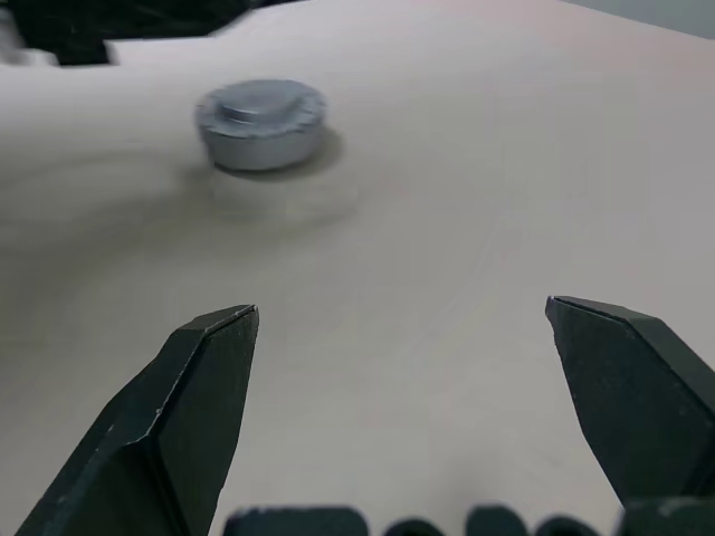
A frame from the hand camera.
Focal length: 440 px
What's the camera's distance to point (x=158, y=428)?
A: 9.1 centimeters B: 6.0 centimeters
B: 6.0 centimeters
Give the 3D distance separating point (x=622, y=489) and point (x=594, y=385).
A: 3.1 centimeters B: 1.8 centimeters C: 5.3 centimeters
B: 1.8 centimeters
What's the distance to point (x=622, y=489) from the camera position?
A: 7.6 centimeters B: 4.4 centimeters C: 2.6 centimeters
A: 7.6 centimeters
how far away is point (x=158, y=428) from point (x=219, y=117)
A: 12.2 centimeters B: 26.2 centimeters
B: 26.2 centimeters
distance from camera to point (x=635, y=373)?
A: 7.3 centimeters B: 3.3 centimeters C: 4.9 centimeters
A: 7.3 centimeters
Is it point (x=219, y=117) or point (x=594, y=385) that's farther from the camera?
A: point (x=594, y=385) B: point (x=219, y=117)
B: point (x=219, y=117)
